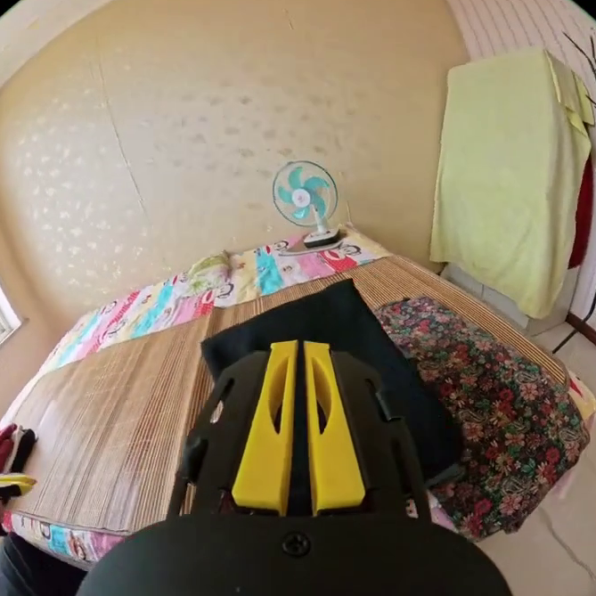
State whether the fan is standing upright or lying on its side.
The fan is standing upright.
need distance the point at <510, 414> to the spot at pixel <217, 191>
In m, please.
about 1.6 metres
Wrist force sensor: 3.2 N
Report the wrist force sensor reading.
The wrist force sensor reads 3.2 N.
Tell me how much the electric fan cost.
I can't tell the fan's price from the photo.
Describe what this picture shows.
A gripper with yellow fingers is held over a bed covered with a bamboo mat, with a black cloth and a dark floral cloth on it, a fan near the wall and a pale yellow-green cloth draped at the right.
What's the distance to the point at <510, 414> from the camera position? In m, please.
about 0.3 metres
